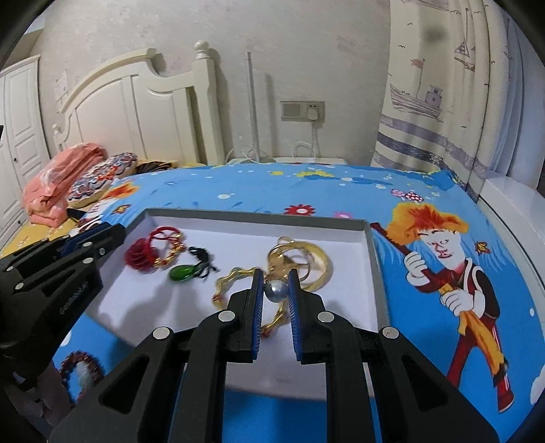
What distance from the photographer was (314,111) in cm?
73.6

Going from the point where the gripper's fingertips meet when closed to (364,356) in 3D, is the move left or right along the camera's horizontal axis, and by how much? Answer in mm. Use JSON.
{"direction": "right", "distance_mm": 30}

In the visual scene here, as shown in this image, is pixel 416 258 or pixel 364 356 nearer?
pixel 364 356

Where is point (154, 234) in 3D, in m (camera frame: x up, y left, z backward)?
(-0.012, 0.146, -0.226)

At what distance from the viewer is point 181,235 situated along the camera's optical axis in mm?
249

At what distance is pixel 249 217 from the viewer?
23.4cm

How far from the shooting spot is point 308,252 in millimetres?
212

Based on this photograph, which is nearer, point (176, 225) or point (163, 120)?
point (176, 225)

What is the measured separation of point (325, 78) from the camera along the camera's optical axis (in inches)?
25.60

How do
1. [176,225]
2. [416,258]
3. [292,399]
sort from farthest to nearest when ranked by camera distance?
[176,225] → [416,258] → [292,399]

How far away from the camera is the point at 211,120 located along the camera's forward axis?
76.0 cm

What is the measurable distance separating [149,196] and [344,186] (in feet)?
1.16

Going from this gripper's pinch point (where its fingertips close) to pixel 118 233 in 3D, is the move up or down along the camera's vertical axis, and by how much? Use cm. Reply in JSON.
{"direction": "up", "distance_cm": 3.0}

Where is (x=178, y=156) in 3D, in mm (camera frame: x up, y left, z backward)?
(329, 462, -905)

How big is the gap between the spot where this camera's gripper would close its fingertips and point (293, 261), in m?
0.08

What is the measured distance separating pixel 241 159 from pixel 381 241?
76.2 centimetres

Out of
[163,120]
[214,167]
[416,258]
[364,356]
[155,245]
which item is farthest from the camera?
[163,120]

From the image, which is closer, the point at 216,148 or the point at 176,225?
the point at 176,225

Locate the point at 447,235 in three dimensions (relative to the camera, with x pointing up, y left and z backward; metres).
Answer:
(-0.014, -0.244, -0.221)

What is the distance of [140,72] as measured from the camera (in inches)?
24.94

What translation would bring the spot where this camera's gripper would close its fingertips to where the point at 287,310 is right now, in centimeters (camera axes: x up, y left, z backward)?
(-3.3, -0.9, -3.1)

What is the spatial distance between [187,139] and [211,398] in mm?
980

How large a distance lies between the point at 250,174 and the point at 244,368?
32.3cm

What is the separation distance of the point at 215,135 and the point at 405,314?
0.88 meters

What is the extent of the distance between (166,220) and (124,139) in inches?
39.96

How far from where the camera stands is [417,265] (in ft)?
0.62

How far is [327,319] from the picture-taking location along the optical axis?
0.07 m
